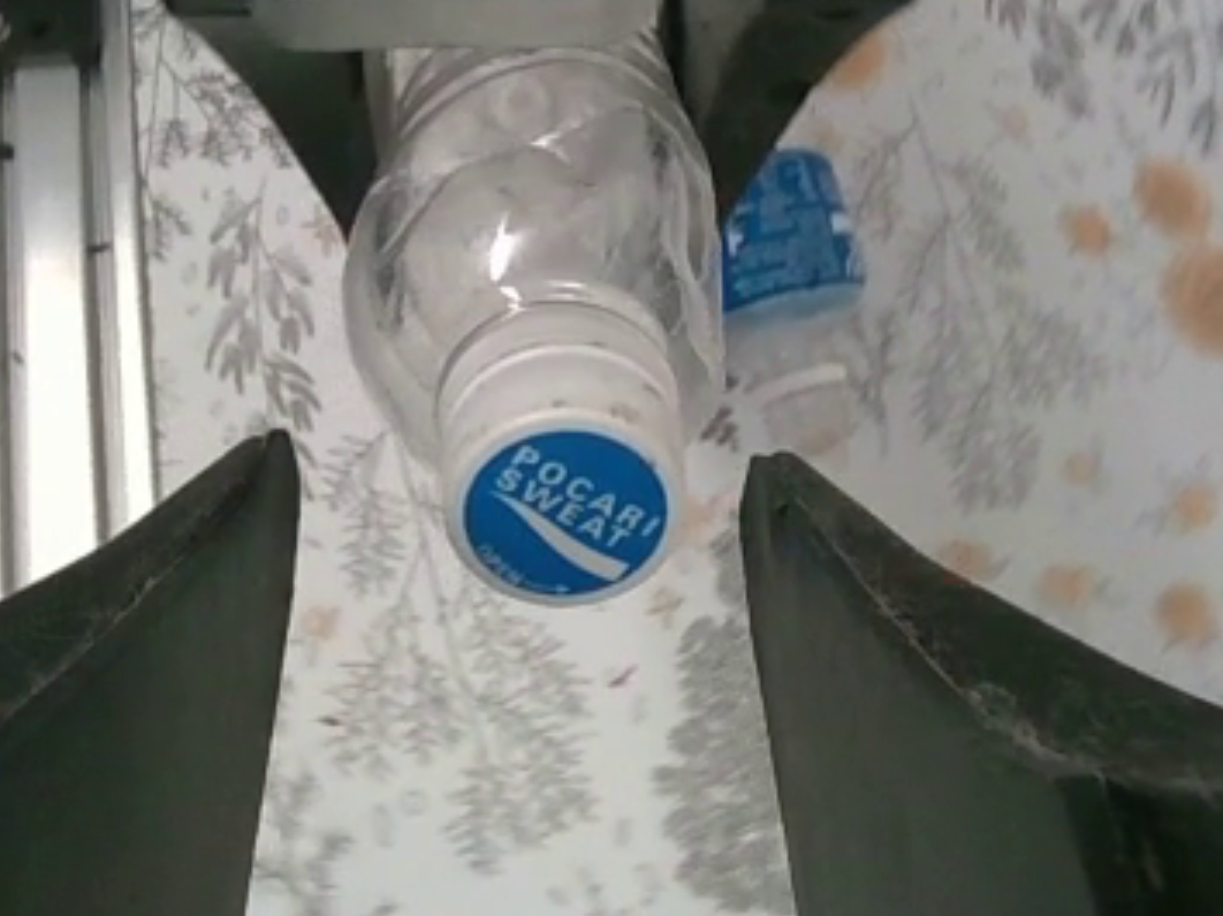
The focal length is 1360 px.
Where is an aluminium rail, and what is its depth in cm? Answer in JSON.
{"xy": [12, 343], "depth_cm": 44.7}
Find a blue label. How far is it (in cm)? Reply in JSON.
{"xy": [792, 243], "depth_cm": 41.7}
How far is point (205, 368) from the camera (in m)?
0.449
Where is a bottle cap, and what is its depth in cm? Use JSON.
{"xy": [564, 506], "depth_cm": 16.0}
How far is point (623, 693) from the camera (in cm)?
42.8
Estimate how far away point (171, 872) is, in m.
0.097
